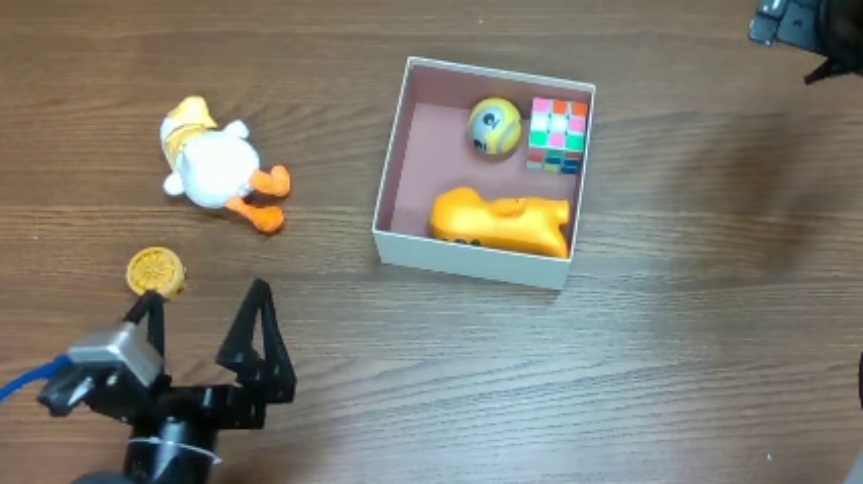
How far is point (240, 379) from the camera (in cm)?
63.1
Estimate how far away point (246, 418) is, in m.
0.641
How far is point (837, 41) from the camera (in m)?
0.682
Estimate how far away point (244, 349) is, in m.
0.618
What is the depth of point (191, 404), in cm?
61.3
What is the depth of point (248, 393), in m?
0.656
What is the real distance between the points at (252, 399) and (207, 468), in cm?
5.4
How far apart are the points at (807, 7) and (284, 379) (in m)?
0.486
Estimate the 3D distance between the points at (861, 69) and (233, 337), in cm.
51.2
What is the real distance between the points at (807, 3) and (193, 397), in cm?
53.9
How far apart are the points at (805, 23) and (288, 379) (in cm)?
47.6
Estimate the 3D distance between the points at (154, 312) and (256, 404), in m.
0.121
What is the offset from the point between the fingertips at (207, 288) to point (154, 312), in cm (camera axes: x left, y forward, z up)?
4.5, 1.3, -1.9
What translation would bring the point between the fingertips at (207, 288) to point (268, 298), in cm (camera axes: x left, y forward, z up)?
-5.0, -1.8, -0.7
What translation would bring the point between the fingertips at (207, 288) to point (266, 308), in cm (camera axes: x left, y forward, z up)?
-5.0, -2.3, -1.4
